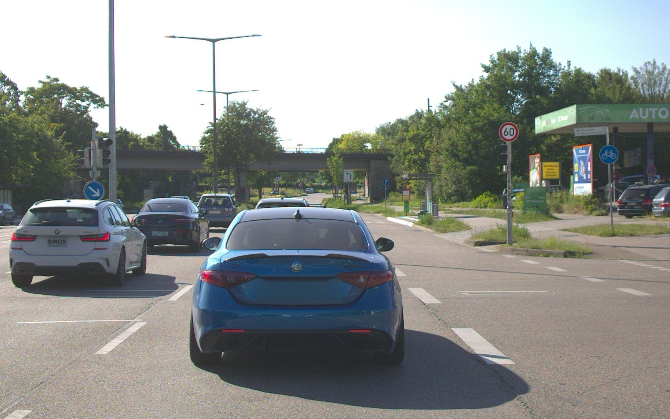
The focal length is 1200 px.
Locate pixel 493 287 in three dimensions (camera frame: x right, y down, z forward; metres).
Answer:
(2.67, 1.35, 19.88)

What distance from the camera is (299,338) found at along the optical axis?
9337 mm

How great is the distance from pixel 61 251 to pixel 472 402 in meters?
11.0

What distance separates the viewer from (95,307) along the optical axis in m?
16.2

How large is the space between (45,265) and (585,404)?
11573 mm

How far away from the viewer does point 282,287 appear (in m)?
9.46

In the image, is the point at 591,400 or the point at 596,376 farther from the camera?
the point at 596,376

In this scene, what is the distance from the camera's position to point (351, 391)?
9.38 meters

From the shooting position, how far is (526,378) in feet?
33.3

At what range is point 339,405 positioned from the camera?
883cm

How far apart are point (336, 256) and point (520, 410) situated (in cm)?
197

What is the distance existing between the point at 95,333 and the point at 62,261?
18.6 ft

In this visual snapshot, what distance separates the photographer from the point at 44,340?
12506 mm

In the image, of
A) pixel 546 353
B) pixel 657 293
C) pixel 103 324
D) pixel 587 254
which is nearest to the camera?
pixel 546 353

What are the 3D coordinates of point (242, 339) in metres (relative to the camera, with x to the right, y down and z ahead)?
(-0.71, 1.06, 9.44)

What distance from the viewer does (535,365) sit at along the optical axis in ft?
35.8

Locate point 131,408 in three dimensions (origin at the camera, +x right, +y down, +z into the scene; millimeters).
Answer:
(-1443, 1446, 8556)

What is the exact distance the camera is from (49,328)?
13677mm

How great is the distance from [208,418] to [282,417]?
0.52 metres

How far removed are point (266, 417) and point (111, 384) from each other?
1809mm

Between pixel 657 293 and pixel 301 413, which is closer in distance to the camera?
pixel 301 413

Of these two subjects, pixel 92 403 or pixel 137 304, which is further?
pixel 137 304

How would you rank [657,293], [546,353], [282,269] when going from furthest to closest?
[657,293] > [546,353] > [282,269]
